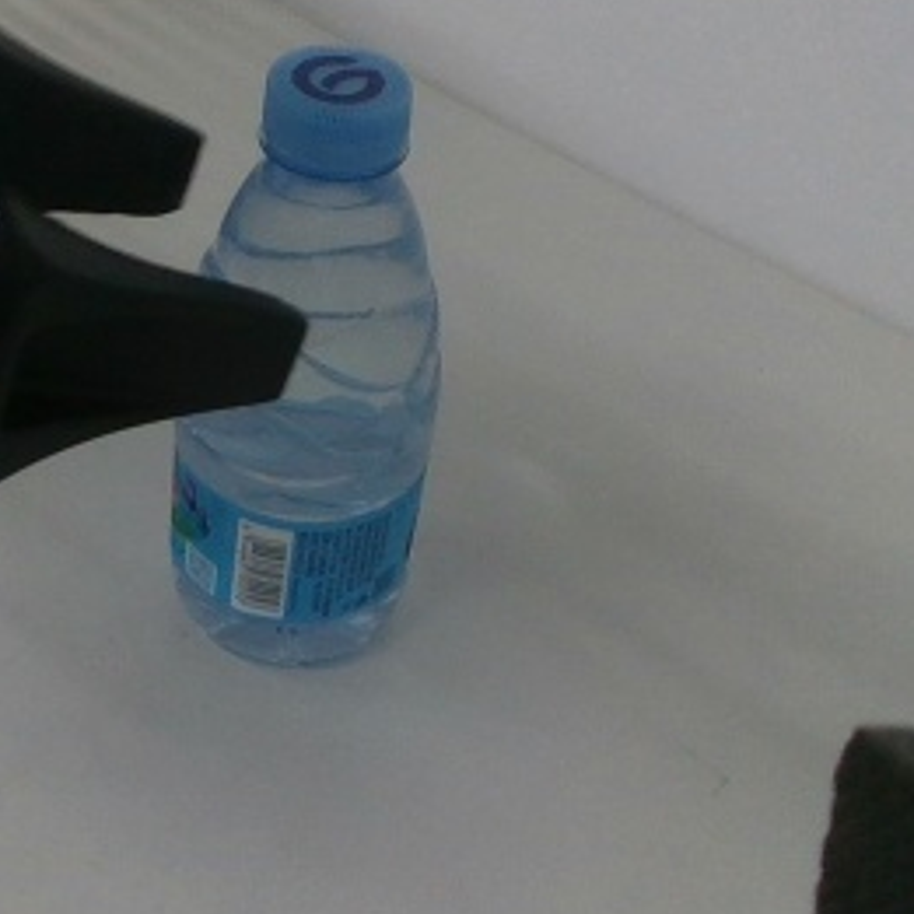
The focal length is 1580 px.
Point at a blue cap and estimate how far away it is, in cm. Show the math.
Position in the image: (334, 106)
Opposite edges: (264, 112), (411, 112)
Span in the image = 411 − 264 = 147 px
True span ≈ 3.0 cm
Depth = focal length × true span ÷ span in the image = 1580 × 3.0 ÷ 147 = 32.2 cm
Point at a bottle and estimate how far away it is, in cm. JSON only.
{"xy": [302, 464], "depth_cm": 36.6}
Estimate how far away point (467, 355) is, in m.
0.521
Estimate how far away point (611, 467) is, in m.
0.486
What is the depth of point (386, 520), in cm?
38.4
